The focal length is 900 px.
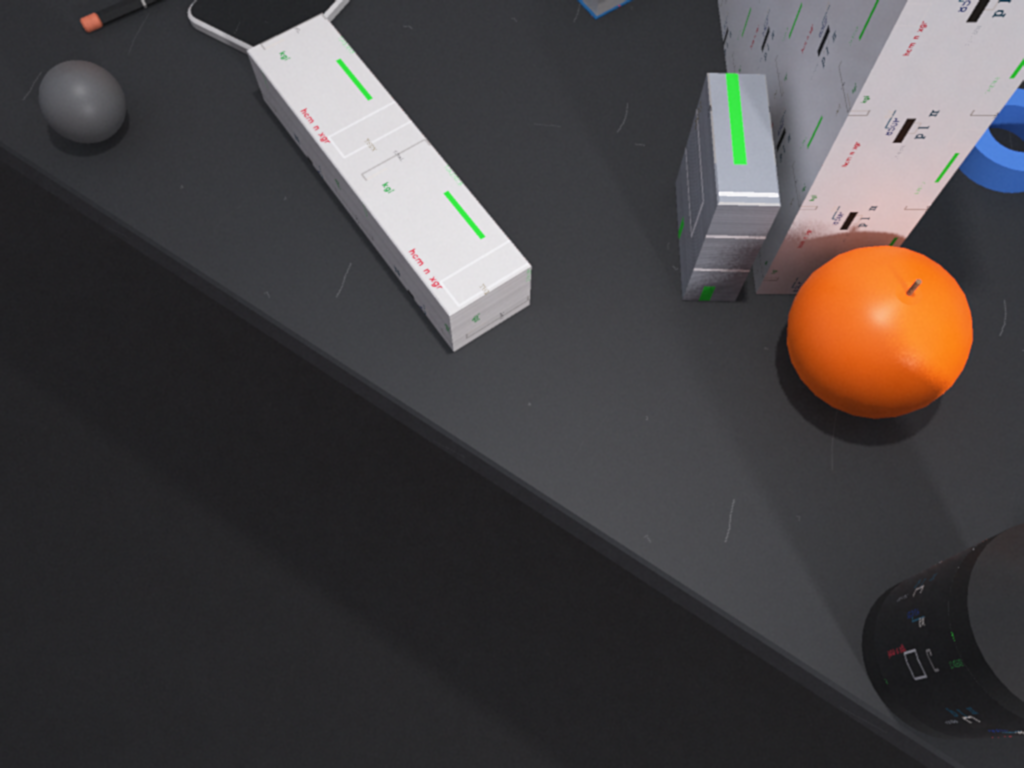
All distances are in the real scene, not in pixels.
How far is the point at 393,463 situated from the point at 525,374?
0.674 meters

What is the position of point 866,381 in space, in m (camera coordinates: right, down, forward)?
(0.153, -0.001, 0.389)

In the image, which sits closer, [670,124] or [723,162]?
[723,162]

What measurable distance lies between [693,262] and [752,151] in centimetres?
6.2

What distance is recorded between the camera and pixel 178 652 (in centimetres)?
100.6

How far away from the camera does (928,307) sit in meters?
0.382

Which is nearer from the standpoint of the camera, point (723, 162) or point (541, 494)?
point (723, 162)

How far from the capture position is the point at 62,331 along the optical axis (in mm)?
1165

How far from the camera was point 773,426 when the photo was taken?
0.437 metres

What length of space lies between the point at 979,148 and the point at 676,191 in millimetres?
162

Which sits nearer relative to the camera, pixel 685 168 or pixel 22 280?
pixel 685 168

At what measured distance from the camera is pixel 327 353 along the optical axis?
0.452 metres

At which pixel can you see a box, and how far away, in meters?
(726,186), 0.390 meters

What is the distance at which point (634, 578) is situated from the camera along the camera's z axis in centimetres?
104.2

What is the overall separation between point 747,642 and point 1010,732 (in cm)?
11.3

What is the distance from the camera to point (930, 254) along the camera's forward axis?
47.7cm

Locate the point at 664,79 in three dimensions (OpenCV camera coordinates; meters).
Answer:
(0.089, -0.177, 0.523)

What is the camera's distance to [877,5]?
1.029 feet
